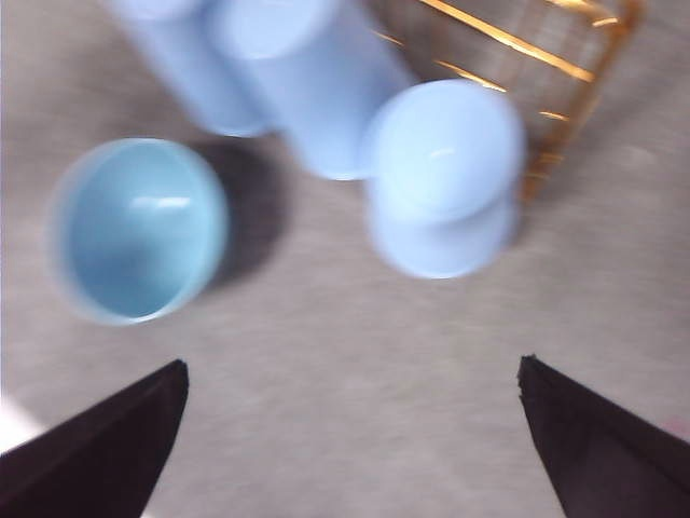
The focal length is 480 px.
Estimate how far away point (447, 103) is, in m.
0.19
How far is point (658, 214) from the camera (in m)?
0.30
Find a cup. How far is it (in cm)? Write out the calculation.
Pixel: (325, 72)
Endpoints: (268, 105), (376, 26)
Apparent size = √((376 − 268)² + (105 − 26)²) = 134 px
True size ≈ 6.6 cm
Distance from the camera = focal length × true size ÷ apparent size = 480 × 6.6 ÷ 134 = 23.6 cm
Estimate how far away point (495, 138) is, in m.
0.18
